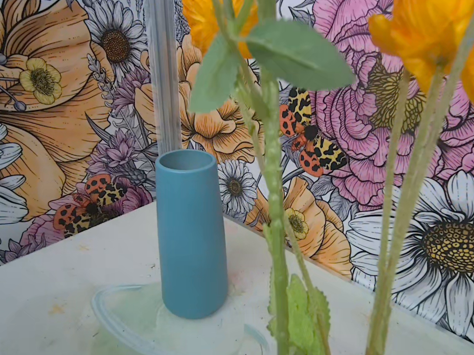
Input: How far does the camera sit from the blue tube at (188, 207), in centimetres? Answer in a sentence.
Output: The range from the camera to the blue tube at (188, 207) is 34.2 cm.
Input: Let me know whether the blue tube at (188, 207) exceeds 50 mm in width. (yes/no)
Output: Yes
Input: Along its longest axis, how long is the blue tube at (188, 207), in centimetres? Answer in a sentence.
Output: At its longest, the blue tube at (188, 207) measures roughly 22.1 cm.
